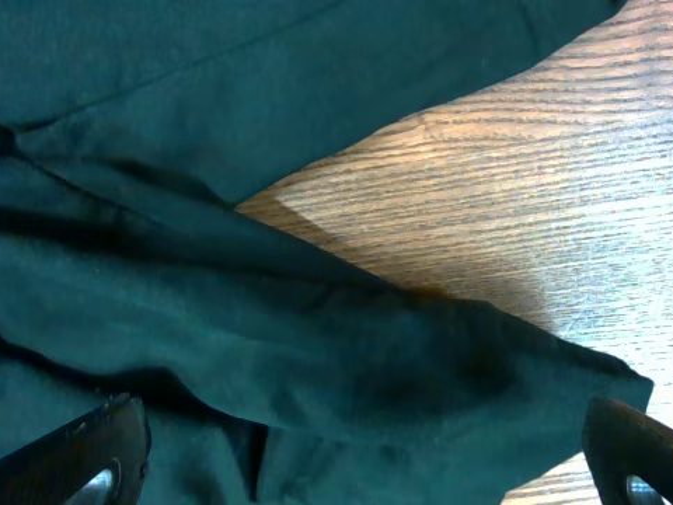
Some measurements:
Input: I want to know how far point (358, 459) is from the camera. Measure in inches. Number only.
Output: 6.2
Input: Could you estimate how far point (274, 313) is from the camera (inches)? Number only.
Output: 5.8
Input: What's the distance from my viewpoint to point (213, 155) (inches)? Number only.
Output: 6.0
Input: How distant is point (163, 23) from point (213, 155) (inches)? Number only.
Output: 1.6
